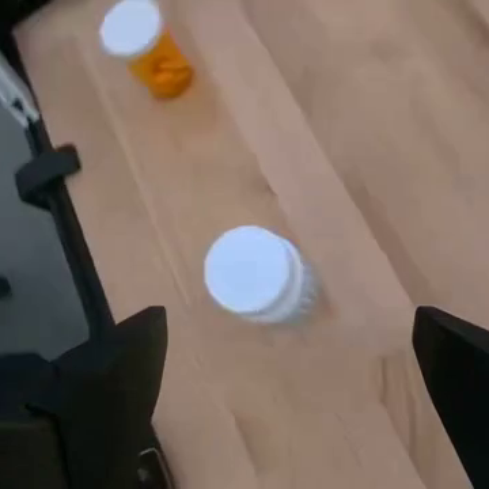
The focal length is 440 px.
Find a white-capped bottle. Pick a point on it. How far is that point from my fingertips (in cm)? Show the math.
Where the fingertips would meet: pixel (295, 322), depth ≈ 10.9 cm
White-capped bottle: pixel (256, 276), depth ≈ 21.3 cm
Ahead = object depth - fingertip depth = 21.3 - 10.9 = 10.4 cm
Right of the fingertips ≈ -0.9 cm
Down from the fingertips ≈ -0.5 cm
Total distance = sqrt(ahead^2 + right^2 + down^2) = sqrt(10.4^2 + (-0.9)^2 + (-0.5)^2) = 10.5 cm
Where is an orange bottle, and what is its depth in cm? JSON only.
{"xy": [148, 49], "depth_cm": 30.1}
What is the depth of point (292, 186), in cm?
31.6
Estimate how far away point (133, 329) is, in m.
0.089
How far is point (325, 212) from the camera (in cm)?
30.6
